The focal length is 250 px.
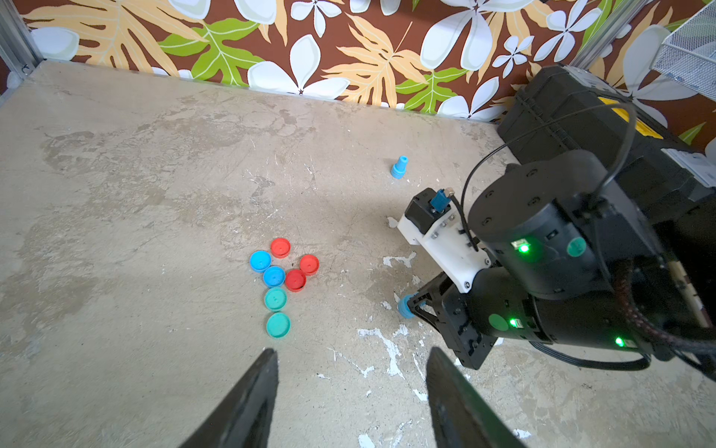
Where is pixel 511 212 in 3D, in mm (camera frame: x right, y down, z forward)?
(89, -4, 143)

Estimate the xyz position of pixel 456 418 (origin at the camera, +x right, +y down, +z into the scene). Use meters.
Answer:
(0.029, 0.052, 0.070)

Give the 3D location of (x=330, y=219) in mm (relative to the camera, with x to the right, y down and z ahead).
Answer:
(-38, -1, 394)

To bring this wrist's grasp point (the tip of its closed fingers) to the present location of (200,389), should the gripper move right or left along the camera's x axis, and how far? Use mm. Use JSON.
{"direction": "left", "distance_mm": 148}

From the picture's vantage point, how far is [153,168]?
0.36 metres

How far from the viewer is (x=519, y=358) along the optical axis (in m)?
0.35

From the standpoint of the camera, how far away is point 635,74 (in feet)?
1.94

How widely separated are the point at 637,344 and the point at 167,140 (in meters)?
0.55

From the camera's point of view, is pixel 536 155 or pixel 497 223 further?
pixel 536 155

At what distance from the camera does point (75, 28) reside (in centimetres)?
43.1

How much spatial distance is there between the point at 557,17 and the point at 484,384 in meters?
0.76

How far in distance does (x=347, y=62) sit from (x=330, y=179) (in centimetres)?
29.5

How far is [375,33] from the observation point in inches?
21.06

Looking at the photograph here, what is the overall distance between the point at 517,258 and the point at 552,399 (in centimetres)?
32.0

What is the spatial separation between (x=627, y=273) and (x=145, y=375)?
37.0cm

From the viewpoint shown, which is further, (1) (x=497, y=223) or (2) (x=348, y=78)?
(2) (x=348, y=78)

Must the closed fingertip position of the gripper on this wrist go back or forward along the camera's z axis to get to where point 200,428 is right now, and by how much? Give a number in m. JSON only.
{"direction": "back", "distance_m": 0.035}

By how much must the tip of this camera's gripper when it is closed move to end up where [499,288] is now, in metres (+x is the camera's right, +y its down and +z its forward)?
(0.118, 0.002, 0.109)

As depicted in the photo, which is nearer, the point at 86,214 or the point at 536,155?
the point at 86,214

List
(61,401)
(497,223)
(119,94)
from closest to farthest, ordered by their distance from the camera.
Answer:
(497,223), (61,401), (119,94)

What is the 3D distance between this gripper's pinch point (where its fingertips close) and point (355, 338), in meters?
0.23

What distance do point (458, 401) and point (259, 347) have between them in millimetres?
258

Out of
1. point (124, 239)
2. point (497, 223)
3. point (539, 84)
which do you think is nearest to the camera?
point (497, 223)

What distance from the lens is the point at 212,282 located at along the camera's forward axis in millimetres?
298

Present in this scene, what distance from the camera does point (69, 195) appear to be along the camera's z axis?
12.20 inches

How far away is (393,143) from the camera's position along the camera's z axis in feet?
1.82

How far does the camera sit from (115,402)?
0.727ft
